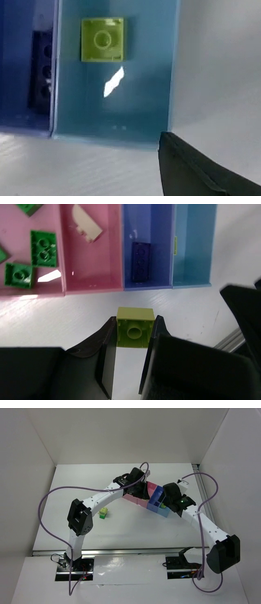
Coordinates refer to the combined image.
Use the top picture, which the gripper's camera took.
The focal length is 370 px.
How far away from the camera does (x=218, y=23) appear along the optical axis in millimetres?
282

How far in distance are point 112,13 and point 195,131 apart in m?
0.112

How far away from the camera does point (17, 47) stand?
0.301 metres

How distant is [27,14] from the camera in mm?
297

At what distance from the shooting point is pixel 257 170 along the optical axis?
0.288 meters

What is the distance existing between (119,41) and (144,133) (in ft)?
0.229

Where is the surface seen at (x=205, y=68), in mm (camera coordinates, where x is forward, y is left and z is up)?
(286, -56, 22)

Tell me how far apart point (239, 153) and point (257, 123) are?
2.6 cm

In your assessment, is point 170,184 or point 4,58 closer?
point 170,184

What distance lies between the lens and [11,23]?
0.983 ft

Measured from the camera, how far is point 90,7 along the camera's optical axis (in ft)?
0.947

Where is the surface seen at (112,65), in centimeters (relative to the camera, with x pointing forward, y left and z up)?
(29.2, 1.5, 2.6)

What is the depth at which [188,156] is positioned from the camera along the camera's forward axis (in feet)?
0.381

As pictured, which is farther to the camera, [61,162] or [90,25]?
[61,162]

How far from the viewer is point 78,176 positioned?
0.307 metres

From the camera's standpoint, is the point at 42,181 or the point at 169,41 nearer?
the point at 169,41

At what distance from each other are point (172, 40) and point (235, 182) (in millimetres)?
199

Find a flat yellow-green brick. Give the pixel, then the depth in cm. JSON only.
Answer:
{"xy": [103, 39], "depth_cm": 26.9}
